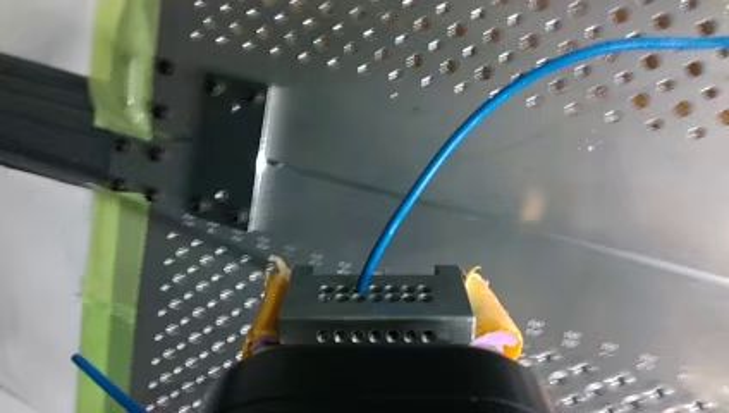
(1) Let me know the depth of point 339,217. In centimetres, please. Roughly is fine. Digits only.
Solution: 33
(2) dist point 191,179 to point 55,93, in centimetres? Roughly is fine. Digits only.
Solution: 14
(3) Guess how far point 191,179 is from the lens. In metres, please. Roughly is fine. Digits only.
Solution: 0.36
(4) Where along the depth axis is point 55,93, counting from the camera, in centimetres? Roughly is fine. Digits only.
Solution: 39
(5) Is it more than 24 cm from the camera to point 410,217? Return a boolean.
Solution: true
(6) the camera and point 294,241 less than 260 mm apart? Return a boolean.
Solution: false
